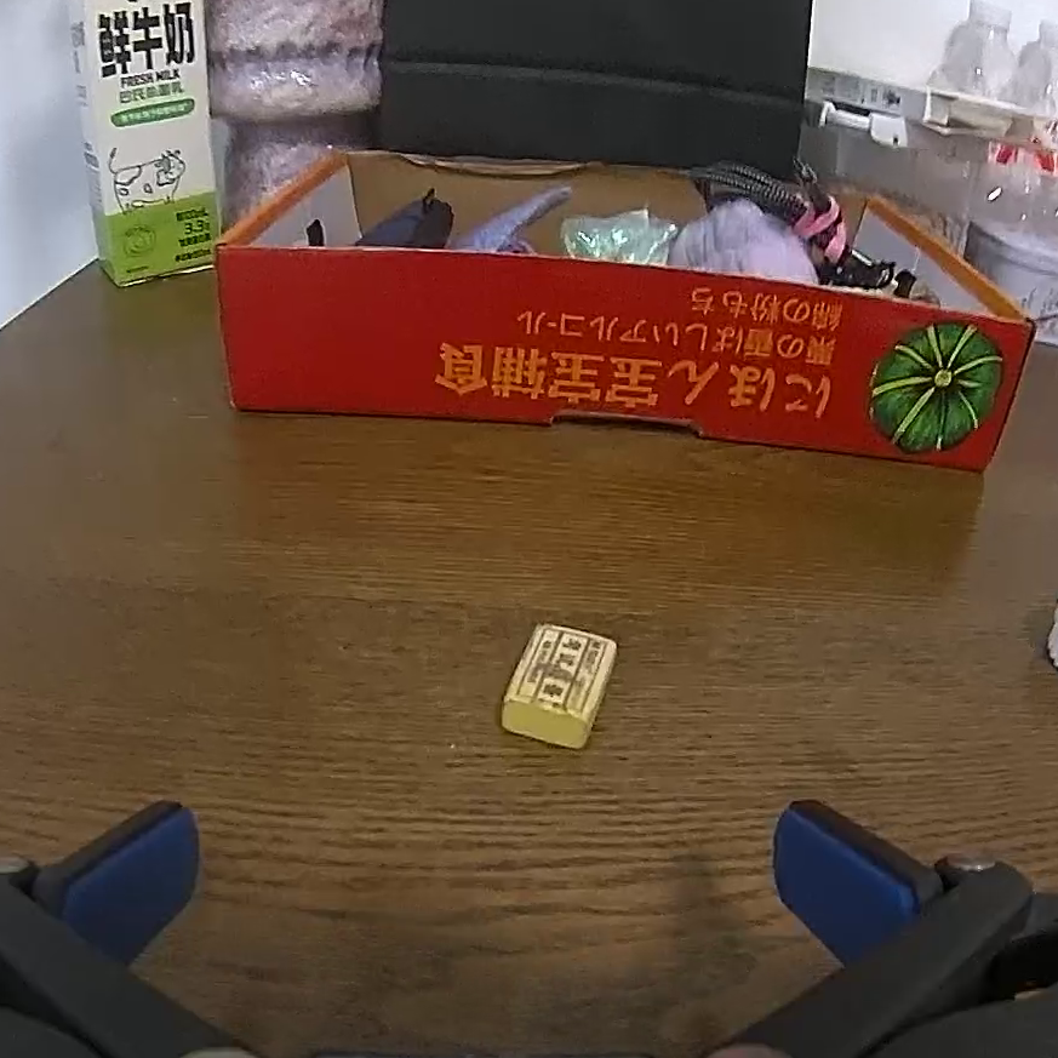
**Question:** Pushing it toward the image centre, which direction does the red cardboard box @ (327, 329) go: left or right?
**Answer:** Right

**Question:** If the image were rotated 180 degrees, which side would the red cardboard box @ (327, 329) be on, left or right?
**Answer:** Right

